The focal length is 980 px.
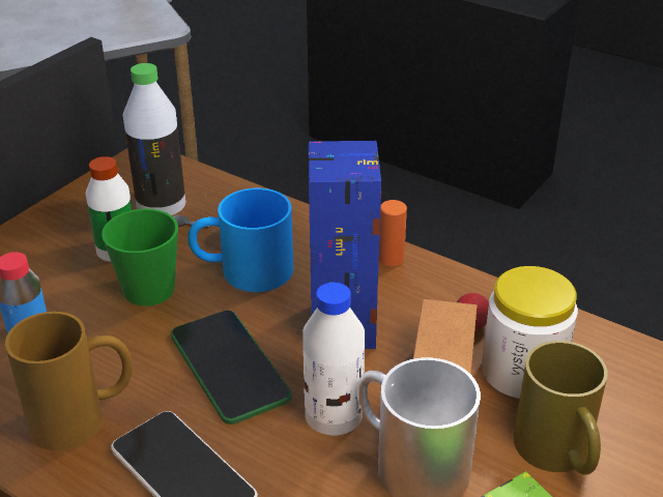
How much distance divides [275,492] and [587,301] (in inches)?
52.38

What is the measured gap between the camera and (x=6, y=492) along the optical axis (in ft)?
2.886

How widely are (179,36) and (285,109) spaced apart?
0.713 m

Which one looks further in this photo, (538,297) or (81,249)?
(81,249)

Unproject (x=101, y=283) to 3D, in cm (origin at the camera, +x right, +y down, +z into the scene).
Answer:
(-26.4, 4.0, 111.8)

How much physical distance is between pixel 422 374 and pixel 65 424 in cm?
33.0

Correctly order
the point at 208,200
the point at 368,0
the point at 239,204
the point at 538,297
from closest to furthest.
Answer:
the point at 538,297
the point at 239,204
the point at 208,200
the point at 368,0

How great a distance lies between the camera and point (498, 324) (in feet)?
3.046

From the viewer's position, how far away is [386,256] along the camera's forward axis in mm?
1132

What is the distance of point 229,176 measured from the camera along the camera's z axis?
1298 millimetres

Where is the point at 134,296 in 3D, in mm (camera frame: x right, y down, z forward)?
(-218, 53, 1076)

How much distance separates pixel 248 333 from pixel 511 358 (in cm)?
27.9

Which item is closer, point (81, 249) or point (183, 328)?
point (183, 328)

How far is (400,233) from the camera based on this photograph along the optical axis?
1.114 meters

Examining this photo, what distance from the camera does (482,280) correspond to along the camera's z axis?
1120 millimetres

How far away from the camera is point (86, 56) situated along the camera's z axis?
4.341ft

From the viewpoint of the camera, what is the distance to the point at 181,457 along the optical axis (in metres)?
0.900

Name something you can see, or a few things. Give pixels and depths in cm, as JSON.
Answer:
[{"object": "cylinder", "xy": [392, 232], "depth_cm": 111.0}, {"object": "cup", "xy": [147, 267], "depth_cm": 104.3}, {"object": "bottle", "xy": [153, 144], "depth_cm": 115.9}, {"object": "phone", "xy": [230, 367], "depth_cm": 99.5}]
